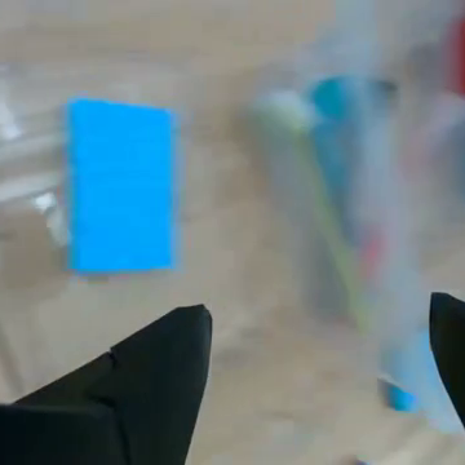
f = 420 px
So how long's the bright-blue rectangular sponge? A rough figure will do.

103 mm

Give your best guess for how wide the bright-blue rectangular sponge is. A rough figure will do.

61 mm

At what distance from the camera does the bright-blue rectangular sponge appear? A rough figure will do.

254 mm

